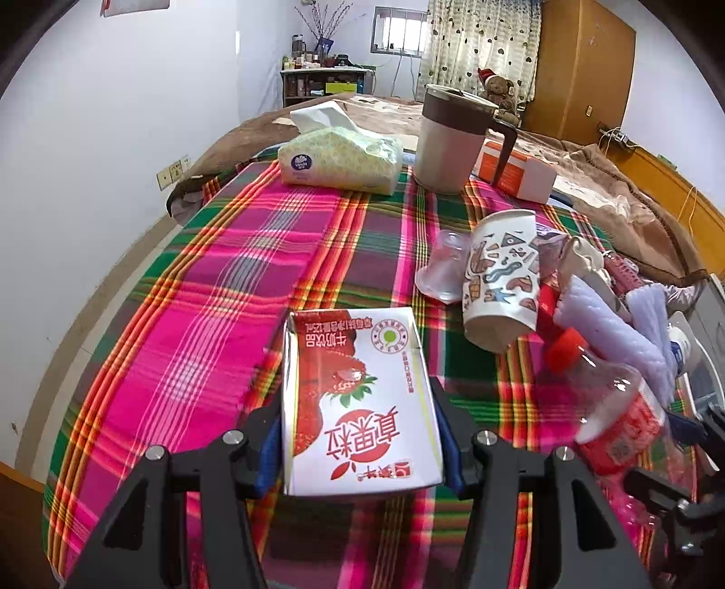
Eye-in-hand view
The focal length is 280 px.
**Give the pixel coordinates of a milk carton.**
(358, 403)

